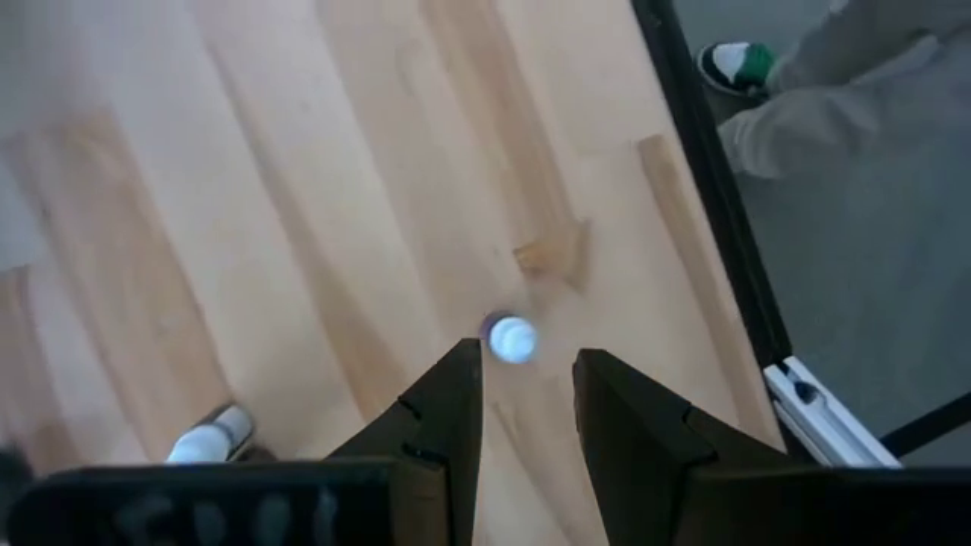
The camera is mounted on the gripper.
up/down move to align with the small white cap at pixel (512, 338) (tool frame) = 3 cm down
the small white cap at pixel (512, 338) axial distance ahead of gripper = 8 cm
